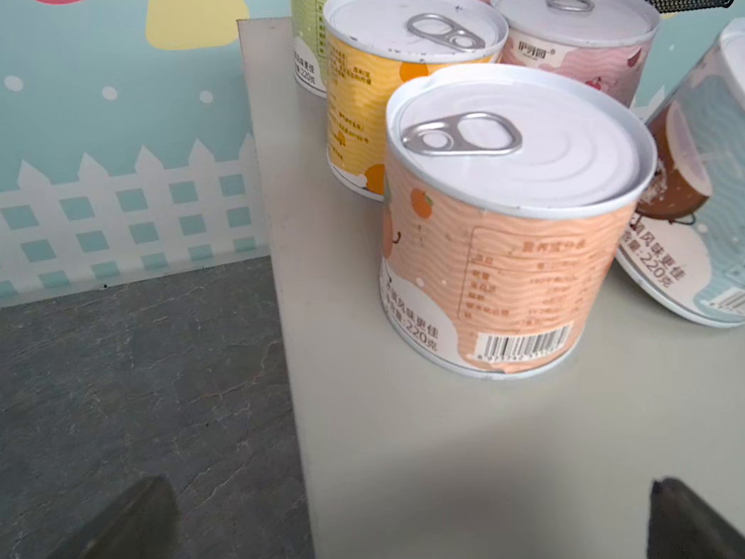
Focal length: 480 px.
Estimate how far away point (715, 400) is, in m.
0.148
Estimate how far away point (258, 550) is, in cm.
41.5
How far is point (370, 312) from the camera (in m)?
0.163
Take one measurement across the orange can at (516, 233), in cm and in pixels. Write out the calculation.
True size ≈ 9.6 cm
Edge pixels: (511, 380), (522, 67)
Size in the image = √((522 − 511)² + (380 − 67)²) = 313 px
